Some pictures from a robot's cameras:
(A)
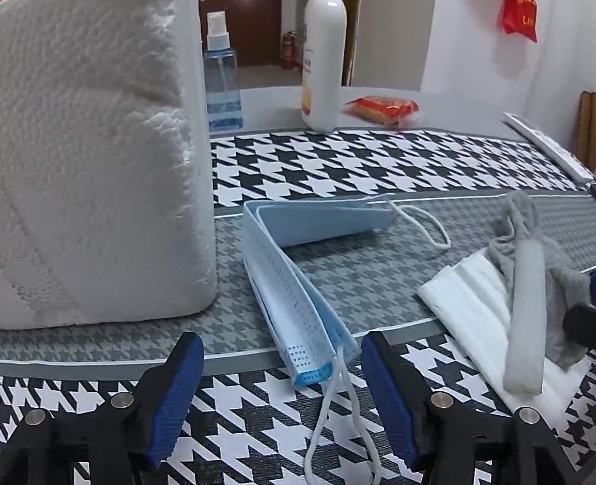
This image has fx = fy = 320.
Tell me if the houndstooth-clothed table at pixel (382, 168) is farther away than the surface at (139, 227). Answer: yes
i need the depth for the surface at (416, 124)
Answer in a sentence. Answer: It's 35.7 centimetres away.
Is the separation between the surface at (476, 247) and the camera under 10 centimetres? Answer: no
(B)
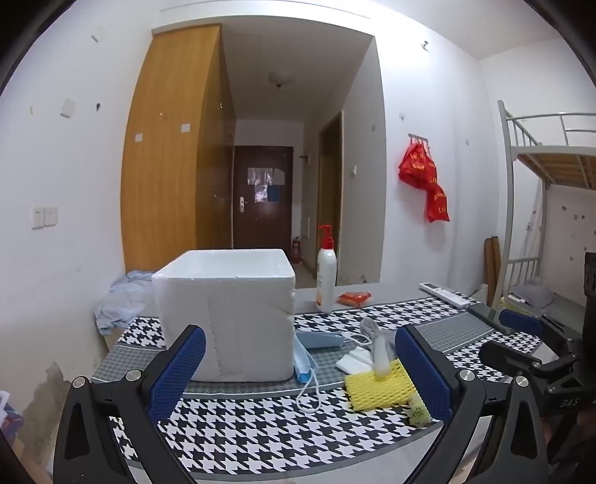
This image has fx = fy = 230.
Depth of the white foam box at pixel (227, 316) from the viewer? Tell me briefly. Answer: Roughly 25.8 centimetres.
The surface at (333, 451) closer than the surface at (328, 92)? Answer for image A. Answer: yes
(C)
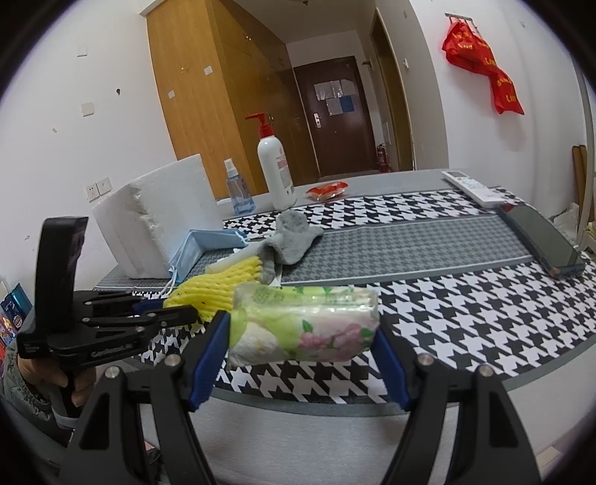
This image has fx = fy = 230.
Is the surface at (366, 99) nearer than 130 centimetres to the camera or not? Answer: no
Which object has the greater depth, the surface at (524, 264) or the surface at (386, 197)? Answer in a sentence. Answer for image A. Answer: It's the surface at (386, 197).
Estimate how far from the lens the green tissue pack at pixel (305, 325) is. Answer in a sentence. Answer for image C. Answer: The camera is 9.9 centimetres from the green tissue pack at pixel (305, 325).
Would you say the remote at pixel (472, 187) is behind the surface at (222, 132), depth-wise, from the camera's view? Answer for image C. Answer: no
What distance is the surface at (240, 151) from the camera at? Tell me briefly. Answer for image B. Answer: Around 356.1 centimetres.
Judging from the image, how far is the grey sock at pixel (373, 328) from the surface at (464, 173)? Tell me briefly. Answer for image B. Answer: Roughly 198.0 centimetres.
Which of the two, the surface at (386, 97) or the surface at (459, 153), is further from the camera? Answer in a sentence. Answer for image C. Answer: My answer is the surface at (386, 97).
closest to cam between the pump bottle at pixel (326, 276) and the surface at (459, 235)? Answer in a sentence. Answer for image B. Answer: The pump bottle at pixel (326, 276) is in front.
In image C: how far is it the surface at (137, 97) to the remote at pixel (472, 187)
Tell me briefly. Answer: Around 188.5 centimetres.
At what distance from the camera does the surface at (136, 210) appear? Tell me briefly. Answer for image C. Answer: Around 25.9 centimetres.
